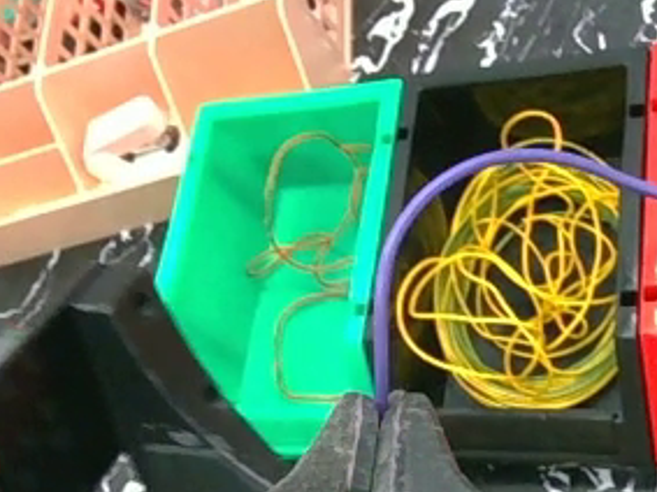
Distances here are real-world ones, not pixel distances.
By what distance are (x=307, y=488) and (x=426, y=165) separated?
39.4 cm

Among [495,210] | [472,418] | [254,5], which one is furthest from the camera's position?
[254,5]

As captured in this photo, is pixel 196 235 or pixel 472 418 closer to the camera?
pixel 472 418

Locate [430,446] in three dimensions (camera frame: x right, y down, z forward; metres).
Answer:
(0.012, 0.023, 0.116)

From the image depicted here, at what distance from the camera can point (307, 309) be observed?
557 mm

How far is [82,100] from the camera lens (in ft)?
2.032

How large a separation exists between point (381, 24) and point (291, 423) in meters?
0.274

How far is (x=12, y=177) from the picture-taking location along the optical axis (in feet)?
2.142

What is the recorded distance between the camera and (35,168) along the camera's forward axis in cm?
64.6

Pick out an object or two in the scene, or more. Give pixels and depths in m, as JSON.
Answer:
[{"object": "black bin", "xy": [528, 91], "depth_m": 0.472}, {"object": "green bin", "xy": [214, 254], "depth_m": 0.542}]

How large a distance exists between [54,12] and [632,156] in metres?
0.387

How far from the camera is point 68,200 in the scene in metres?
0.632

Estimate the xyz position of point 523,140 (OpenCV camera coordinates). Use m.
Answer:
(0.098, -0.053, 0.500)

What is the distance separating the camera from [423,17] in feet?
2.037

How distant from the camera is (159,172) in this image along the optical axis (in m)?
0.616

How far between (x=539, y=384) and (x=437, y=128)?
13.6cm

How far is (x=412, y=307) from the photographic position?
1.547 feet

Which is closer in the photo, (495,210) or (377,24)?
(495,210)
